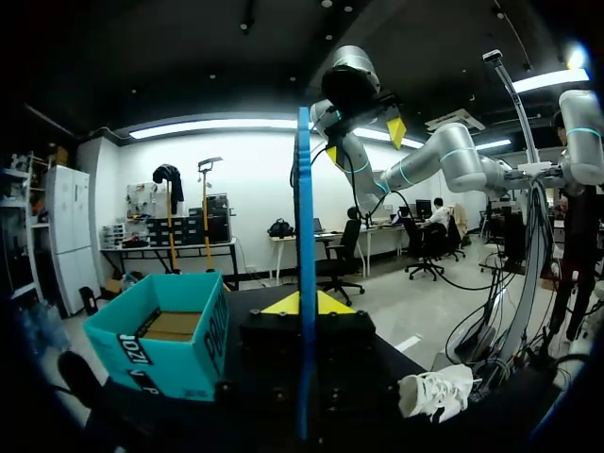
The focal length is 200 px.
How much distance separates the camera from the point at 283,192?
3.165m

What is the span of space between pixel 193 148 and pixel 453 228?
4.726m

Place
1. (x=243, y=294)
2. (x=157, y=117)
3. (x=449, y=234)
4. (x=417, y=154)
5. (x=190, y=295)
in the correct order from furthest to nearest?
(x=449, y=234) > (x=157, y=117) > (x=243, y=294) > (x=190, y=295) > (x=417, y=154)

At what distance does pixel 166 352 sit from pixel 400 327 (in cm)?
188.9

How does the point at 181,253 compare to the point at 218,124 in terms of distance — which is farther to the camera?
the point at 181,253

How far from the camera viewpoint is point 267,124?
9.098 feet

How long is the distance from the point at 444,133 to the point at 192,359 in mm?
716

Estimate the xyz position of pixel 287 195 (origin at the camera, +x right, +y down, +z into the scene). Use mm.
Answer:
(-301, -425, 3182)

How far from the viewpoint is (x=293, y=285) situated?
2.924ft

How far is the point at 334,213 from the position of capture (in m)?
3.395

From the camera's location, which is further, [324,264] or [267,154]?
[267,154]

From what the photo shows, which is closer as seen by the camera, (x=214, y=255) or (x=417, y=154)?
(x=417, y=154)

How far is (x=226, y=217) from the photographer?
2589 millimetres

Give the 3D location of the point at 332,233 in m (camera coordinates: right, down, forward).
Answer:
(0.389, 0.166, 2.902)

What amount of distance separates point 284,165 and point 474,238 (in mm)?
5673

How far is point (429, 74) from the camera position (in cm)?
228.2

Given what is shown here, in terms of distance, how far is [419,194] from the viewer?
3.925m

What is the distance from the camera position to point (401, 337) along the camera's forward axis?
136.9cm

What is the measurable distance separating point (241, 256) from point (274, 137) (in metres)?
2.015

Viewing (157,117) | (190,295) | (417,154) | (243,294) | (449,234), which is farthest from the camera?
(449,234)

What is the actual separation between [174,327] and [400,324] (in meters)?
1.851

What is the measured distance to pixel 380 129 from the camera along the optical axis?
3.110 meters

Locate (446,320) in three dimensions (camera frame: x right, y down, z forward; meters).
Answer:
(1.383, 0.965, 1.414)
